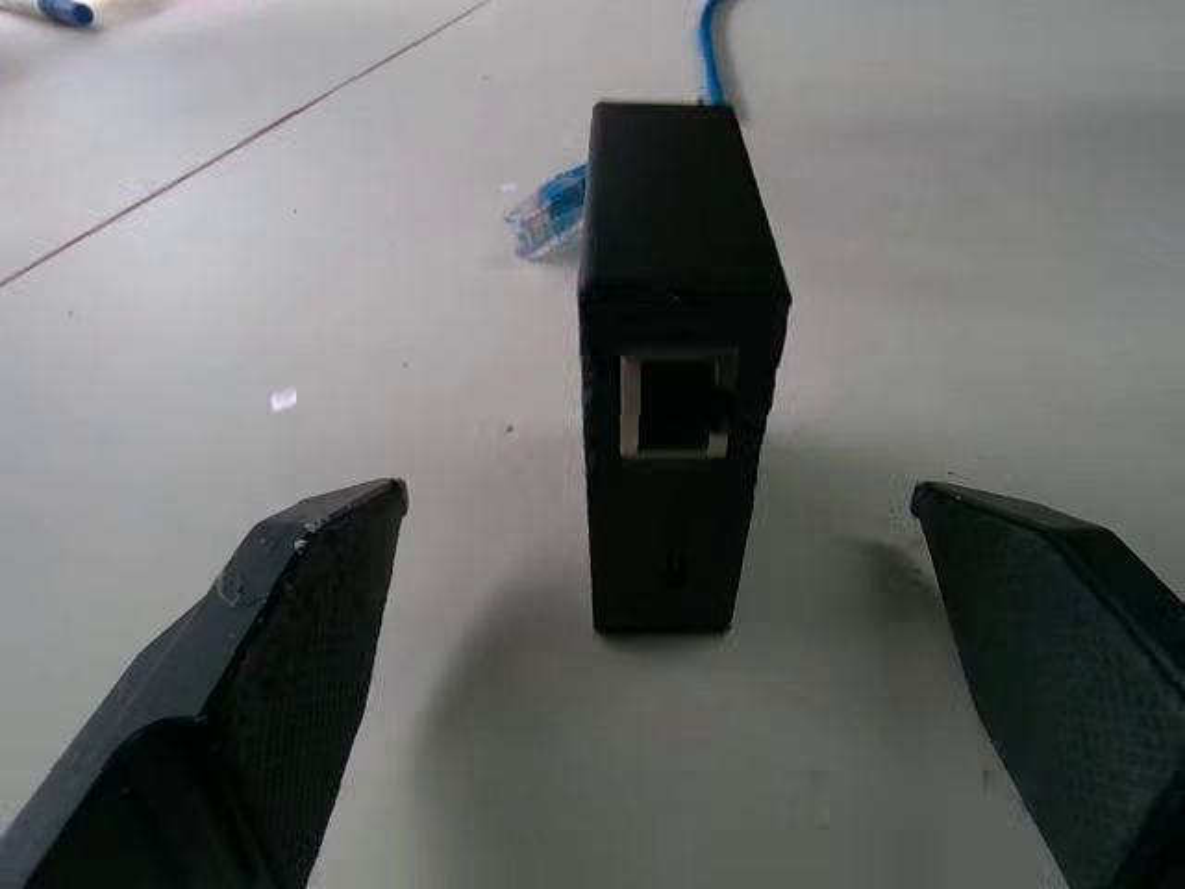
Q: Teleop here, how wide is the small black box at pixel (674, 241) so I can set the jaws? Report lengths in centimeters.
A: My estimate is 2.0 centimeters.
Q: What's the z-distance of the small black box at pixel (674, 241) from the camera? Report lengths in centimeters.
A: 7.6 centimeters, roughly.
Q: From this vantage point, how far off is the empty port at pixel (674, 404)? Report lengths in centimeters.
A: Maybe 7.8 centimeters.
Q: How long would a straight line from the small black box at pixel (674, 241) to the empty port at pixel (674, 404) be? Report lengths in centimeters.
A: It comes to 1.7 centimeters.
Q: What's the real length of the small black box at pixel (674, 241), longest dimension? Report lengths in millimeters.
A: Somewhere around 71 millimeters.
